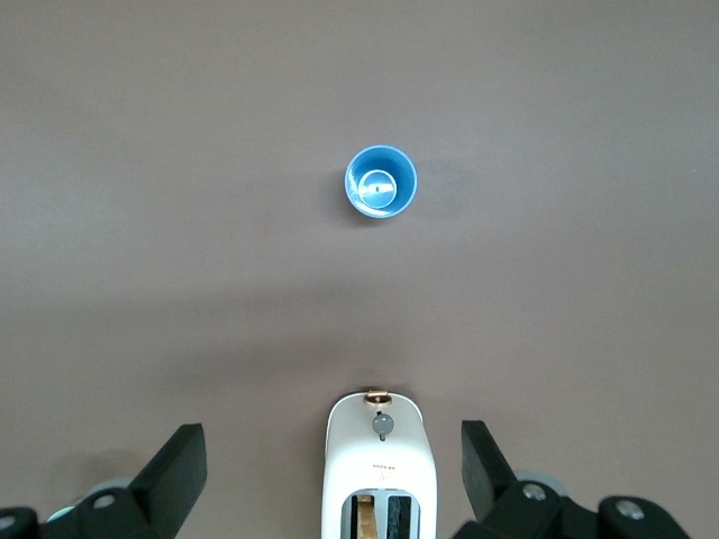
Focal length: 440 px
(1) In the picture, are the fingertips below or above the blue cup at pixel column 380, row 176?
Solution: below
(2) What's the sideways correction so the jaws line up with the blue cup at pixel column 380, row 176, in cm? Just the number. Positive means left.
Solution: -3.8
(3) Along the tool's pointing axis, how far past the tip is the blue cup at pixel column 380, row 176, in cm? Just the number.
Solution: 42.0
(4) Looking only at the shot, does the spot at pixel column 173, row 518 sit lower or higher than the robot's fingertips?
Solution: lower
